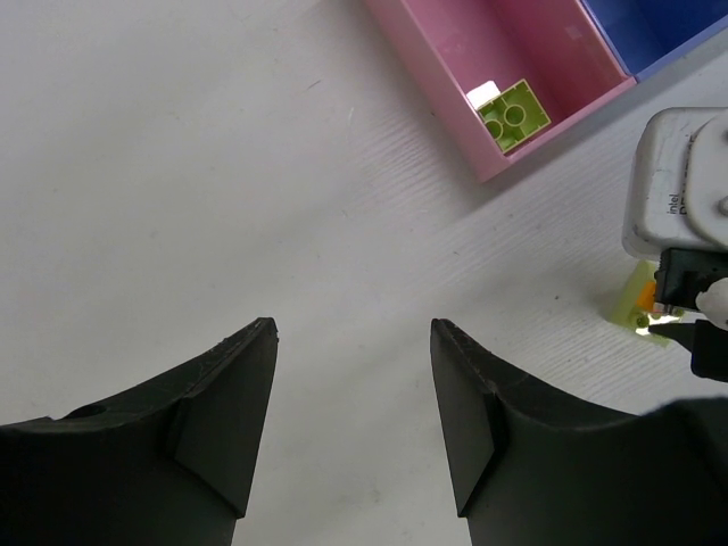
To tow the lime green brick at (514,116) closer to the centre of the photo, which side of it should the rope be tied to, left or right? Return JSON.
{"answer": "left"}

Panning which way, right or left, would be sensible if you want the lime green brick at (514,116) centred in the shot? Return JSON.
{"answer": "right"}

